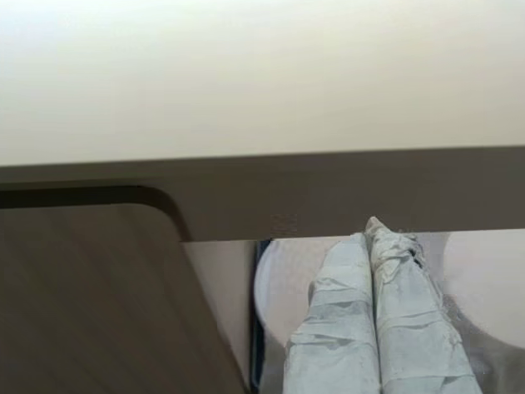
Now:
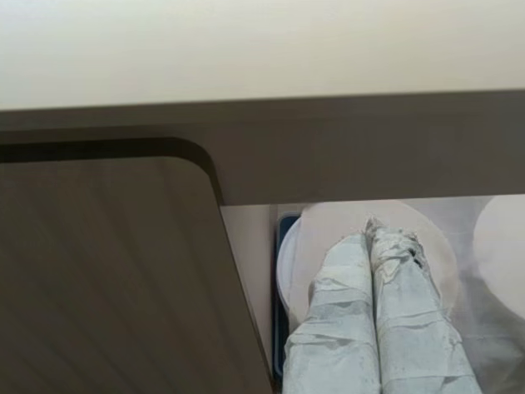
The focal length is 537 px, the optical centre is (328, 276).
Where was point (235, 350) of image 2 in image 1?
[210, 367]
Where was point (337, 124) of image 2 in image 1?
[284, 177]
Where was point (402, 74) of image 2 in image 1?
[340, 134]
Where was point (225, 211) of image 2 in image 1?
[190, 246]
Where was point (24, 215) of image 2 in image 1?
[5, 252]
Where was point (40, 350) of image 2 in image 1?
[26, 367]
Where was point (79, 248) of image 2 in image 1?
[57, 280]
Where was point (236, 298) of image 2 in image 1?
[207, 322]
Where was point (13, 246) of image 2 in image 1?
out of view
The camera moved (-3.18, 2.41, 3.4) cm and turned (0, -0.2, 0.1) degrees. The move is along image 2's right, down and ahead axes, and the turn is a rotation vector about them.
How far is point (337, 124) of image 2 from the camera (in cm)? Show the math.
Match in image 1: (284, 177)
Lens distortion: small
Corrected for the turn = (284, 177) rotated by (0, 0.2, -0.1) degrees = (286, 177)
Shift in y = 177 − 124 = 53 px
Pixels from centre = 177 − 276 = -99 px
Depth = (focal length × move down − pixels from centre × move ahead) ÷ shift = (537 × 2.41 − (-99) × 3.4) ÷ 53 = (1294.17 − (-336.6)) ÷ 53 = 1630.77 ÷ 53 = 30.8 cm
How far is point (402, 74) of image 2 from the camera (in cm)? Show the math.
Match in image 1: (340, 134)
Lens distortion: small
Corrected for the turn = (340, 134) rotated by (0, 0.2, -0.1) degrees = (342, 134)
Shift in x = 342 − 402 = -60 px
Pixels from centre = 342 − 328 = 14 px
Depth = (focal length × move right − pixels from centre × move ahead) ÷ shift = (537 × (-3.18) − 14 × 3.4) ÷ (-60) = (-1707.66 − 47.6) ÷ (-60) = -1755.26 ÷ (-60) = 29.3 cm
